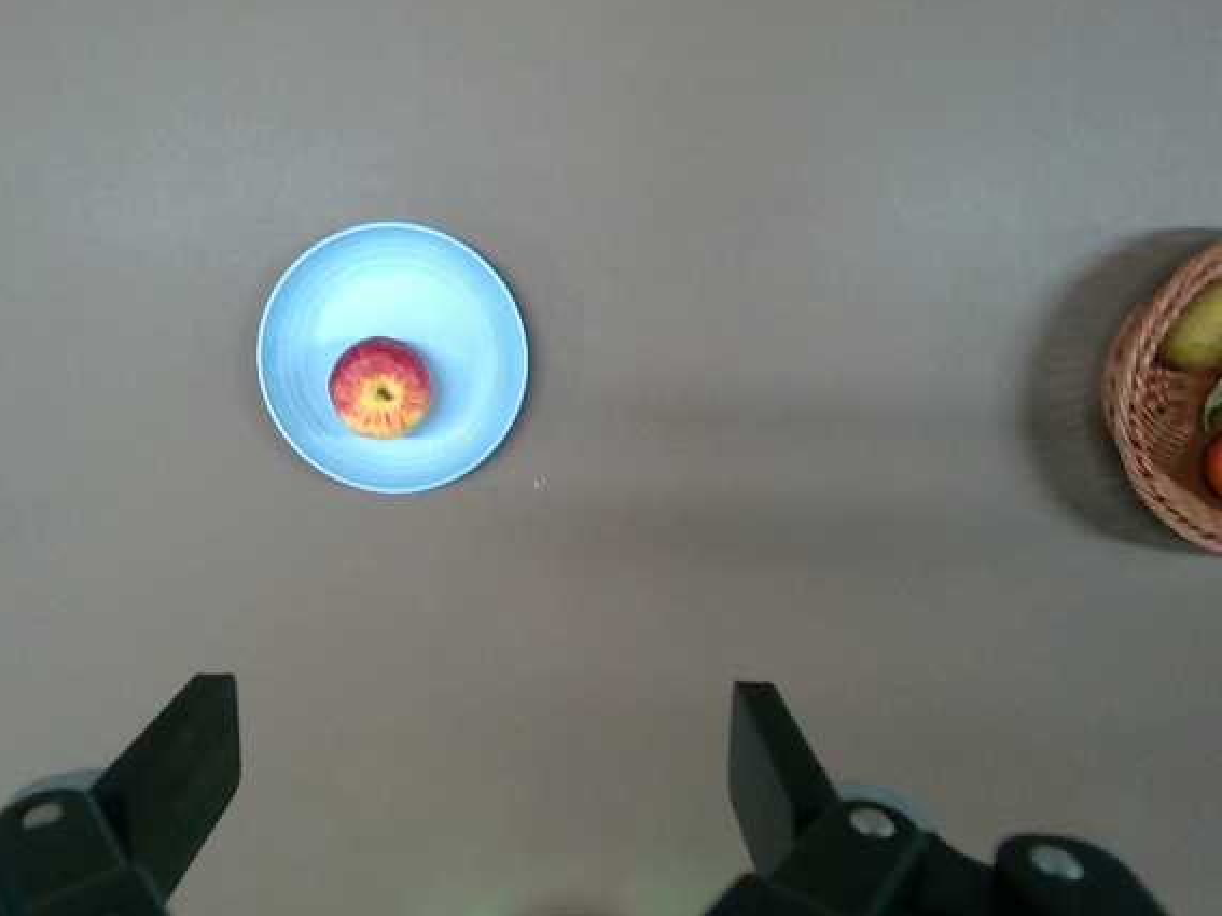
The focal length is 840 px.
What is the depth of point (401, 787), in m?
0.693
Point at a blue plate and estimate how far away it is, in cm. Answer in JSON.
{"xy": [399, 281], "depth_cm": 62.5}
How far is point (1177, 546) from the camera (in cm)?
67.2
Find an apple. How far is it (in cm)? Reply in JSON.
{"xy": [382, 384], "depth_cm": 57.5}
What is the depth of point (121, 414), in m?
0.640
